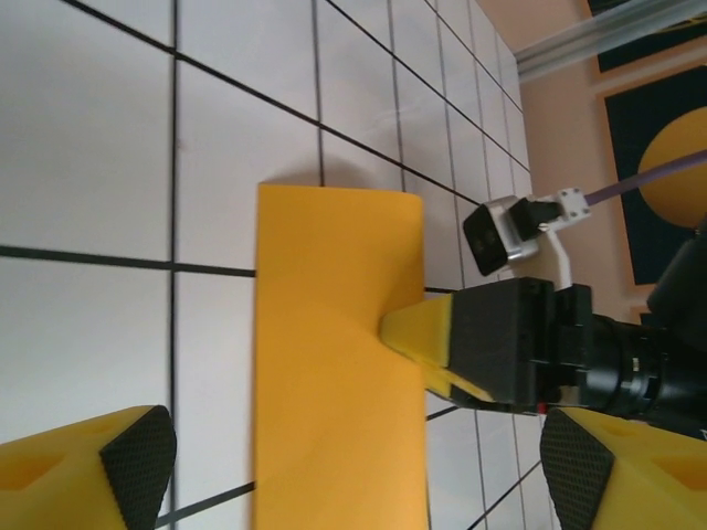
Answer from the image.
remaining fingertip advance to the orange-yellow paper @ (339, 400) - 9.6 centimeters
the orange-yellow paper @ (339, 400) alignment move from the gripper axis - left: 0.8 centimeters, down: 8.3 centimeters
